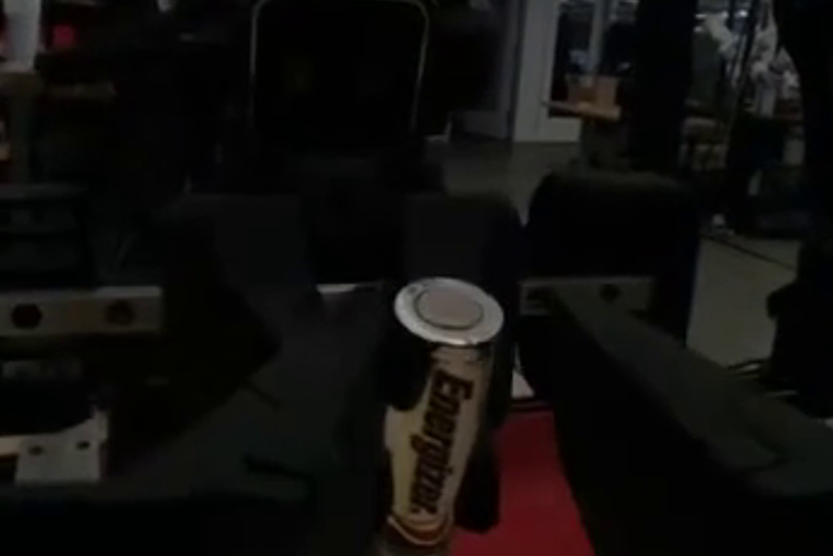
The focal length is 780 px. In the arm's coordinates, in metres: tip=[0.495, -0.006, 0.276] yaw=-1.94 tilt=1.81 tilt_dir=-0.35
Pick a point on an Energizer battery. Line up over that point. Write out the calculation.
Energizer battery: at (427, 432)
Spot straight below the gripper: (464, 481)
Offset right in the image ≈ -0.006 m
Offset up in the image ≈ -0.011 m, ignoring height (the point only appears above the landing spot because of the viewpoint)
Image right, in the arm's axes = (cos(yaw), sin(yaw)) = (cos(-1.94), sin(-1.94)) = (-0.361, -0.933)
Image up, in the arm's axes = (-sin(yaw), cos(yaw)) = (0.933, -0.361)
Move = offset right × image right + offset up × image up = -0.006 × (-0.361, -0.933) + (-0.011) × (0.933, -0.361) = (-0.008, 0.010) m
Goal = tip + move = (0.495, -0.006) + (-0.008, 0.010) = (0.487, 0.004) m
Length of the move = √((-0.008)² + 0.010²) = 0.013 m
Lined up already (within 0.02 m)? 0.013 < 0.02, so yes
